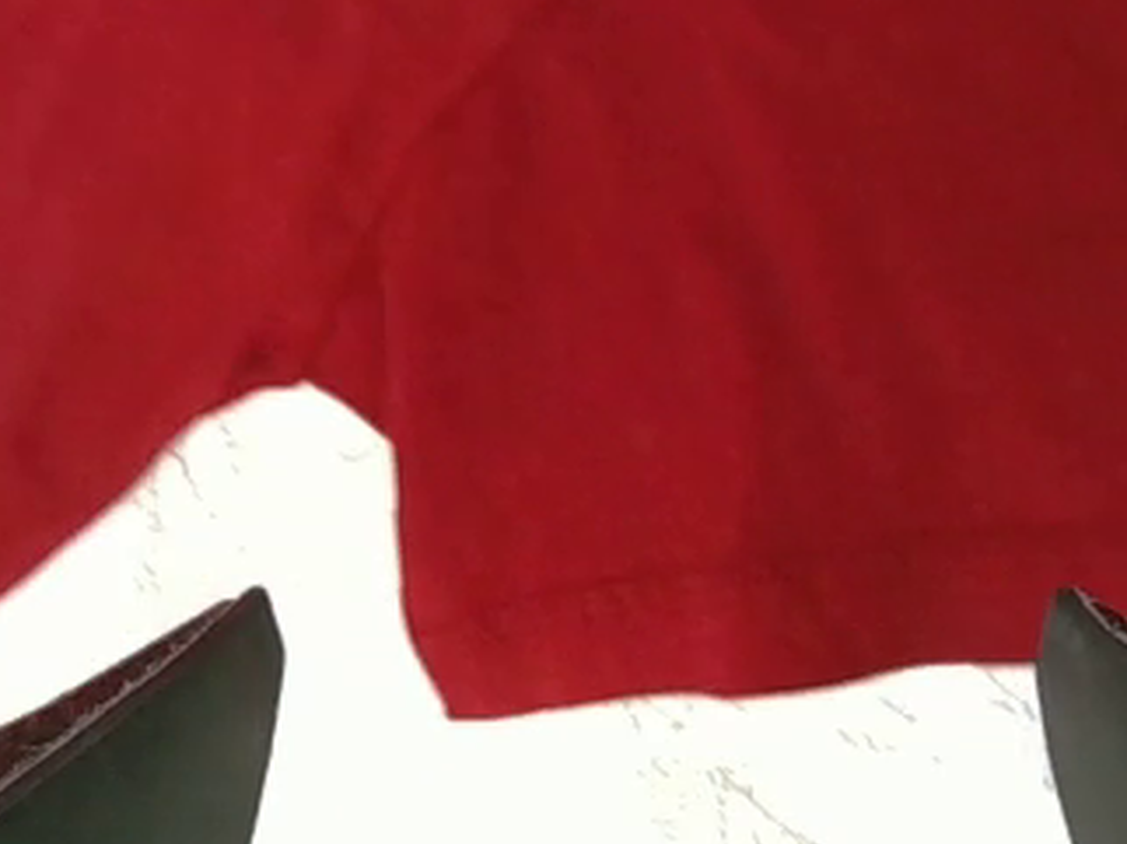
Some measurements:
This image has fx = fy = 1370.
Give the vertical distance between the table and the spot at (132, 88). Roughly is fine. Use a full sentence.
Relative to the table, the height of the spot at (132, 88) is 0.00 metres.
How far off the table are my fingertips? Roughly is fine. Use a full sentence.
To bring its tips level with the table, the hand must descend 0.11 metres.
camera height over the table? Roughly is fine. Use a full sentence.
The lens's height over the table is 0.24 metres.
